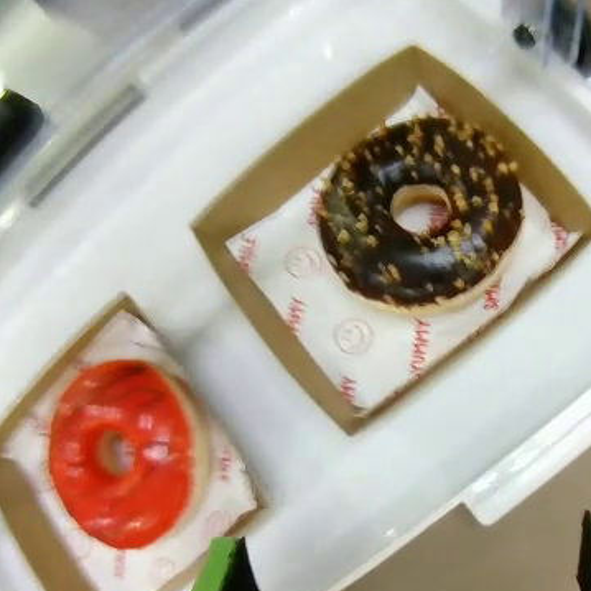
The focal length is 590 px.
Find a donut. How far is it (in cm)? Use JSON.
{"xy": [430, 158], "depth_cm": 24.9}
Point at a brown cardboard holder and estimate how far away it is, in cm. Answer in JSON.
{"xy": [379, 93], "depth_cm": 27.2}
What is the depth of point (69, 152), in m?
0.30
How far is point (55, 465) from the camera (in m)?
0.27
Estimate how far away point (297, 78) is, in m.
0.30
